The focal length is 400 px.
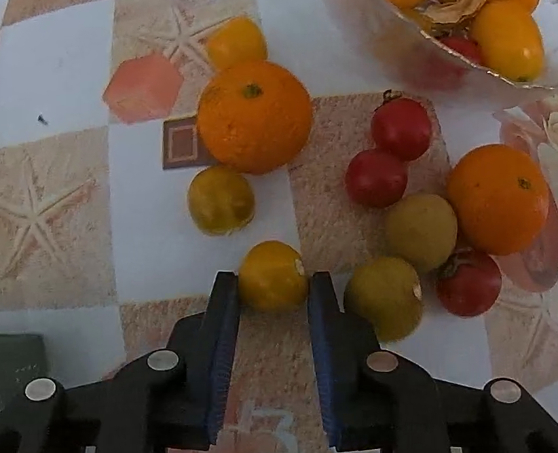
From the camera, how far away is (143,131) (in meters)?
0.140

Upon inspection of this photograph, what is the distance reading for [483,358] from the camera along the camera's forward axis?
0.439ft

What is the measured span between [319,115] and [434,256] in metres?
0.067

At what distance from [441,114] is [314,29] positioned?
2.48 inches

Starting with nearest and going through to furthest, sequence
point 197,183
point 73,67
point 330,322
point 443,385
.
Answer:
point 443,385
point 330,322
point 197,183
point 73,67

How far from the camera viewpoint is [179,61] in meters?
0.146

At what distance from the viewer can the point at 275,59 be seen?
149 mm

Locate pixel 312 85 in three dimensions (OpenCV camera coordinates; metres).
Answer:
(0.013, -0.054, 0.148)

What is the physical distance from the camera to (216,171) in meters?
0.123

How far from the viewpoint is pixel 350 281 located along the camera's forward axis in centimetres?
12.0

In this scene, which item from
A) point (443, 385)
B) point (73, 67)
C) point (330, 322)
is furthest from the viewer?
point (73, 67)

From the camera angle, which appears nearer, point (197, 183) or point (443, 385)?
point (443, 385)

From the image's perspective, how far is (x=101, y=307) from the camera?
0.421ft

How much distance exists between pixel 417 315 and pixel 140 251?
0.092 m

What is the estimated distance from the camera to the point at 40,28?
0.145 m

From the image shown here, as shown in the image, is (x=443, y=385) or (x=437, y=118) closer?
(x=443, y=385)

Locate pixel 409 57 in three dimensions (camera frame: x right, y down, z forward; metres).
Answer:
(0.041, -0.051, 0.112)

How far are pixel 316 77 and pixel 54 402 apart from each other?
0.138 m

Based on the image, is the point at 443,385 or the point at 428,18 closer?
the point at 443,385

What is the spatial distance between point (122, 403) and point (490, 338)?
0.129 metres

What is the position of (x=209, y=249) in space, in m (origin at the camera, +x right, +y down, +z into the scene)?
(-0.023, 0.008, 0.135)

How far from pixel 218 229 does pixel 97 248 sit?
0.046m

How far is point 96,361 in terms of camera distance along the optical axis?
125 millimetres
